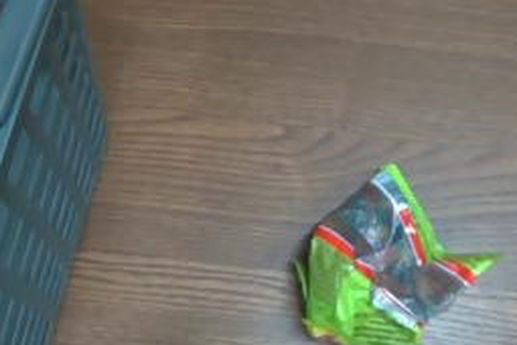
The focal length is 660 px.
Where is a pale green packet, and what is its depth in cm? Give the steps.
Location: (384, 277)
Opposite edges: (320, 222), (431, 317)
Size in the image = sqrt((431 - 320)^2 + (317 - 222)^2) = 146 px
Actual size: about 10.8 cm
Distance from the camera = focal length * actual size / size in the image = 660 * 10.8 / 146 = 48.8 cm
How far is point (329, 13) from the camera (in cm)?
58.9
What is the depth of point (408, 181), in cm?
55.0
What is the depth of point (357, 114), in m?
0.564
